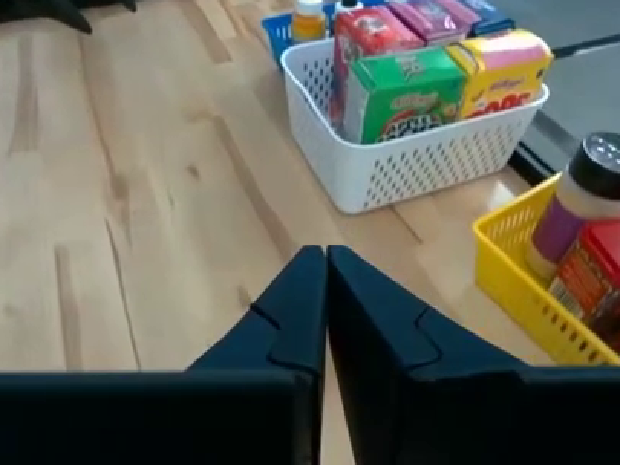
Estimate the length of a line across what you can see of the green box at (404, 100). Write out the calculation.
True span ≈ 5.9 cm
Edges: (397, 54), (409, 134)
Span in pixels = √((409 - 397)² + (134 - 54)²) = 81 px
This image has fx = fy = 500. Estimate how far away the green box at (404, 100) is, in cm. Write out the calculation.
Depth = focal length × true span / span in pixels = 500 × 5.9 / 81 = 36.4 cm
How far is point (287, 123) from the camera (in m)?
0.509
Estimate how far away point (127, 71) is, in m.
0.572
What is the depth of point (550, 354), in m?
0.331
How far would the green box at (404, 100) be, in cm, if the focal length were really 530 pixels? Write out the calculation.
Depth = focal length × true span / span in pixels = 530 × 5.9 / 81 = 38.6 cm
